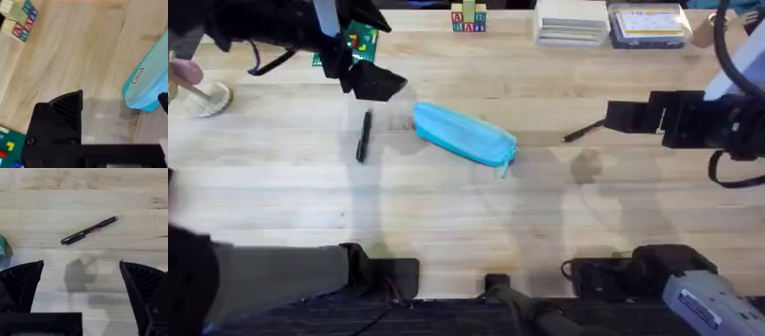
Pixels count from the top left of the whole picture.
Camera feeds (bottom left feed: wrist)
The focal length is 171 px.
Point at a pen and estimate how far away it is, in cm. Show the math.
Location: (89, 230)
Endpoints: (61, 243), (118, 217)
Apparent size = √((118 − 61)² + (243 − 217)²) = 63 px
True size ≈ 13.4 cm
Distance from the camera = focal length × true size ÷ apparent size = 171 × 13.4 ÷ 63 = 36.4 cm
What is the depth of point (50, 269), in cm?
37.6
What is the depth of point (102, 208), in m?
0.376
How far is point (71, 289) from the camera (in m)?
0.369
